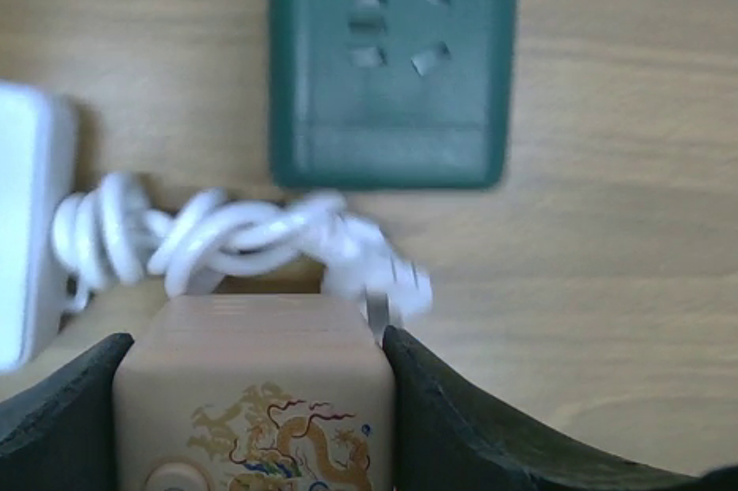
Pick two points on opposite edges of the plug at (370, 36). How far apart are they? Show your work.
True span ≈ 6.1 cm
Endpoints: (271, 36), (514, 36)
Apparent span = 514 - 271 = 243 px
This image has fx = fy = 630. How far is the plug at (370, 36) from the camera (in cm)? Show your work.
Depth = focal length · true span / apparent span = 630 · 6.1 / 243 = 15.8 cm
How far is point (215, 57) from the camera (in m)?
0.191
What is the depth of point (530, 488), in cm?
6.2
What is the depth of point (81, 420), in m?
0.109
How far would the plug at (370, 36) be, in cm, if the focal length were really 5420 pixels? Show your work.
Depth = focal length · true span / apparent span = 5420 · 6.1 / 243 = 136.1 cm
